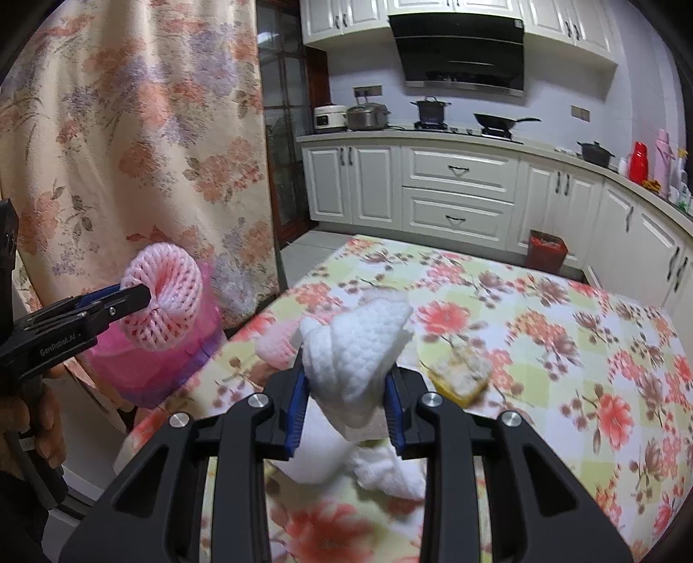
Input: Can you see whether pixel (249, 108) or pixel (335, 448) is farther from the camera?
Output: Pixel (249, 108)
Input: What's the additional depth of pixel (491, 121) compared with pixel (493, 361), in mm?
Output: Approximately 991 millimeters
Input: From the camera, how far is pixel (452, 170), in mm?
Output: Approximately 1396 millimeters
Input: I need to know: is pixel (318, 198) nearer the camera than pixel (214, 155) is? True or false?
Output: False
